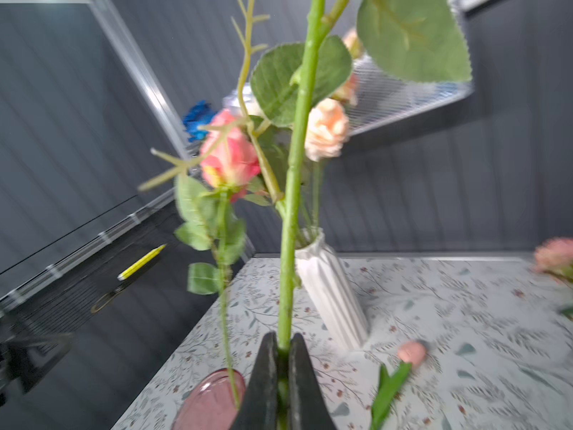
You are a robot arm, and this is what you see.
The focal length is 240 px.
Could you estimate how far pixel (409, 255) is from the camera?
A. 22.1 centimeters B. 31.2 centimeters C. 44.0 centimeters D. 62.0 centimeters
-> D
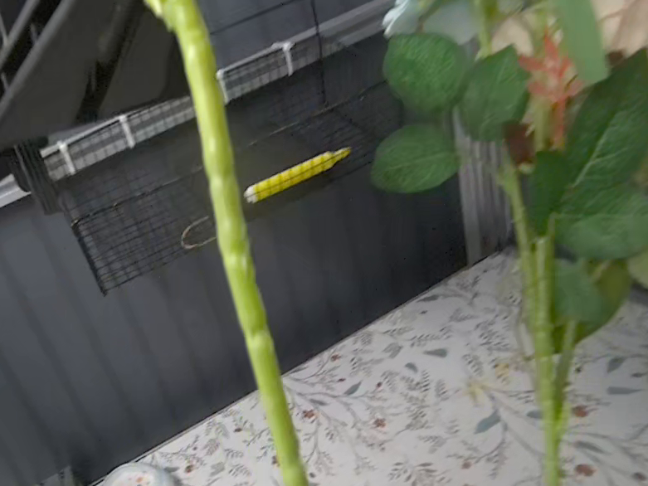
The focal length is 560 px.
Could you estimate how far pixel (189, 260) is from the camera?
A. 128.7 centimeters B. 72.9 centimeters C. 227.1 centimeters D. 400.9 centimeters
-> B
